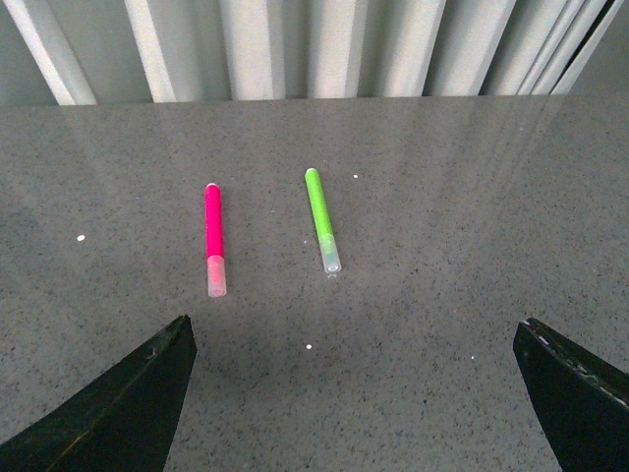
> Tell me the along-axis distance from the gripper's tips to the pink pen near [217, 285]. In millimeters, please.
196
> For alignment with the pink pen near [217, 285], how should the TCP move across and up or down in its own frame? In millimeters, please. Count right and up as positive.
-92, -132
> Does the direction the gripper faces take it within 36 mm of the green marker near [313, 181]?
No.
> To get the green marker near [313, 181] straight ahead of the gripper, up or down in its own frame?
down
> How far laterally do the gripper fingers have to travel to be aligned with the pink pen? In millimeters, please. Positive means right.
-92
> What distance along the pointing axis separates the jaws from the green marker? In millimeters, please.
324
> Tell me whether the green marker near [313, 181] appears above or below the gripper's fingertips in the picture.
Above.
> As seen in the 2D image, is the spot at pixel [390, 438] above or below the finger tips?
Below.
